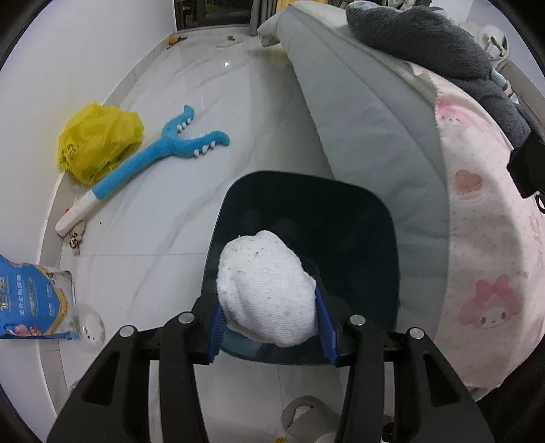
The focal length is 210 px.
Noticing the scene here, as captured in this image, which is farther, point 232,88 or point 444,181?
point 232,88

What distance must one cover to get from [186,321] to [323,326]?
0.058 m

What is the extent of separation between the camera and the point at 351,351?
0.063 metres

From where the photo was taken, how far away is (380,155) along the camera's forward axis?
9.70 inches

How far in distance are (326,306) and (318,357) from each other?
0.153m

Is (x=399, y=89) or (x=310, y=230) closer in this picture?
(x=399, y=89)

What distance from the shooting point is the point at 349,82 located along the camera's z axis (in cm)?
29.0

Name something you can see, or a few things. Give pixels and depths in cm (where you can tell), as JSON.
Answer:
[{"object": "blue snack packet", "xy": [31, 303]}, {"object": "dark trash bin", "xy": [388, 239], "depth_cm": 24.6}, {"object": "blue plush toy", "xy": [164, 153], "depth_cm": 57.9}, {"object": "yellow plastic bag", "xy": [99, 143], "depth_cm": 45.3}]

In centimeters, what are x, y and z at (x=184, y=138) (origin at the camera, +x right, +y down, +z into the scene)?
(-30.3, -30.4, 64.2)

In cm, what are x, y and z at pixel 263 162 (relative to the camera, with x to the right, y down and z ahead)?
(-2.5, -19.6, 62.3)

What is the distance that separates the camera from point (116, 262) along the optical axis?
0.454 metres

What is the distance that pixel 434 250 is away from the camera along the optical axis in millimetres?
167

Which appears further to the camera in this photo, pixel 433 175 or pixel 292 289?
pixel 433 175

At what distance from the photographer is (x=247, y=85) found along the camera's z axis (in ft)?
2.662

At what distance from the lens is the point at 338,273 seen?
407 mm

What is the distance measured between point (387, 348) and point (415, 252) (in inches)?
7.04

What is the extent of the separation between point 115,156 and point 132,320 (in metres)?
0.523

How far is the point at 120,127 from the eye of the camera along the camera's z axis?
501 mm
